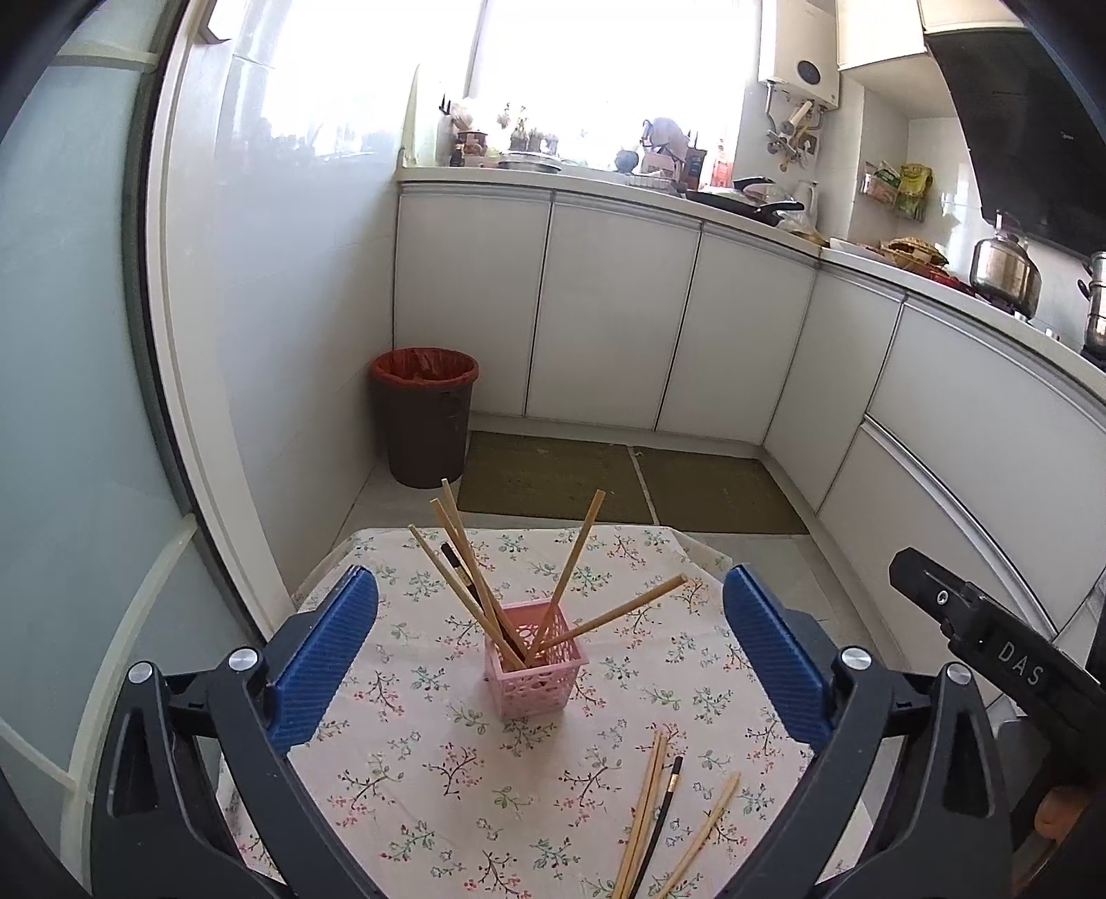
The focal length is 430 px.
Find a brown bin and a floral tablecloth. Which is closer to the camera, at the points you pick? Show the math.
Brown bin: pixel (425, 426), depth ≈ 96.2 cm
Floral tablecloth: pixel (415, 775), depth ≈ 28.6 cm
Compare the depths: 28.6 < 96.2
Closer to the camera: floral tablecloth
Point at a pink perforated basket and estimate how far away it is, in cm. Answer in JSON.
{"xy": [538, 673], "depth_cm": 30.9}
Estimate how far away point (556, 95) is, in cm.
123.6
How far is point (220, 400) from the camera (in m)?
0.286
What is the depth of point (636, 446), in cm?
136.7
